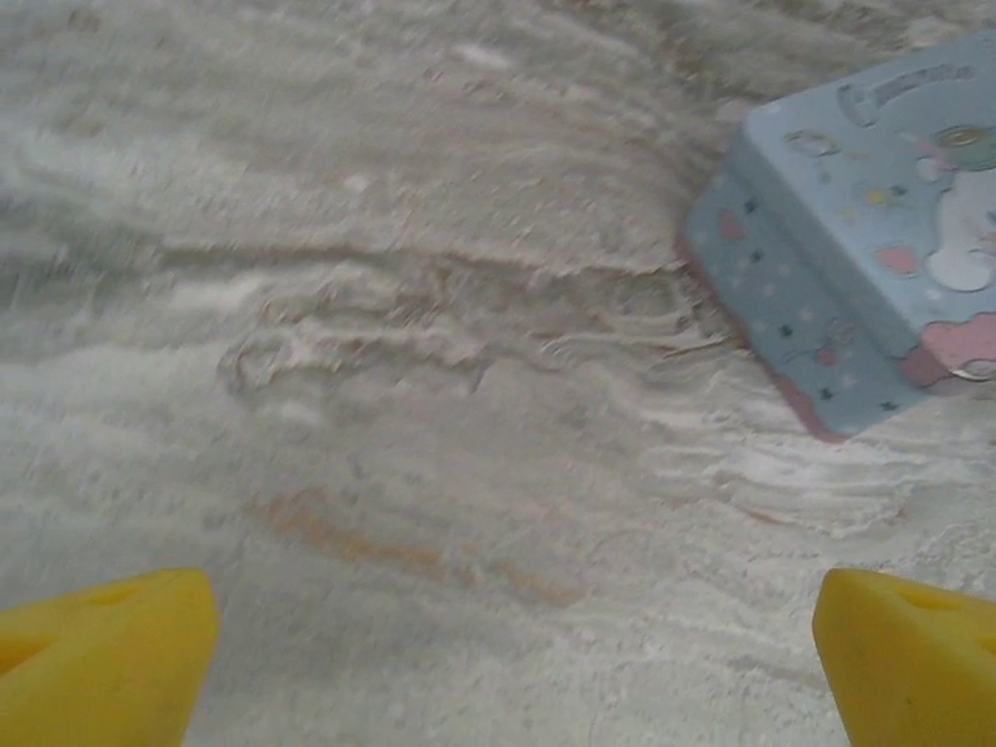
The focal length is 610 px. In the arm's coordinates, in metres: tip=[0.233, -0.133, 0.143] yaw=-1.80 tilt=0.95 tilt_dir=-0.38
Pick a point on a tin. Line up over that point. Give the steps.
Tin: at (872, 249)
Spot straight below the gripper: (431, 649)
Gap right in the image ≈ 0.143 m
Gap up in the image ≈ 0.127 m
Image right, in the arm's axes = (cos(yaw), sin(yaw)) = (cos(-1.80), sin(-1.80)) = (-0.227, -0.974)
Image up, in the arm's axes = (-sin(yaw), cos(yaw)) = (0.974, -0.227)
Move = gap right · image right + gap up · image up = 0.143 · (-0.227, -0.974) + 0.127 · (0.974, -0.227) = (0.091, -0.168) m
Goal = tip + move = (0.233, -0.133) + (0.091, -0.168) = (0.324, -0.301) m
Length of the move = √(0.091² + (-0.168)²) = 0.191 m
Lined up before moving (within 0.02 m)? 0.191 ≥ 0.02, so no
